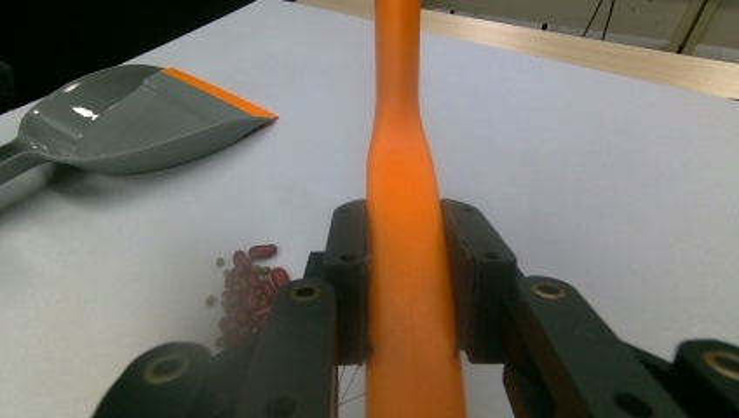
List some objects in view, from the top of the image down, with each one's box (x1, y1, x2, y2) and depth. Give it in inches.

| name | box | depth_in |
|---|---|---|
| gray dustpan | [0, 64, 277, 183] | 13.2 |
| red bean | [247, 244, 277, 260] | 8.5 |
| red bean | [234, 249, 253, 270] | 8.5 |
| red bean | [270, 266, 291, 289] | 8.0 |
| red bean | [225, 266, 242, 289] | 8.1 |
| red bean | [244, 270, 261, 289] | 8.0 |
| red bean | [244, 287, 260, 312] | 7.6 |
| red bean | [221, 289, 241, 305] | 7.8 |
| red bean | [230, 307, 251, 324] | 7.5 |
| red bean | [218, 317, 239, 333] | 7.4 |
| red bean | [223, 327, 249, 347] | 7.2 |

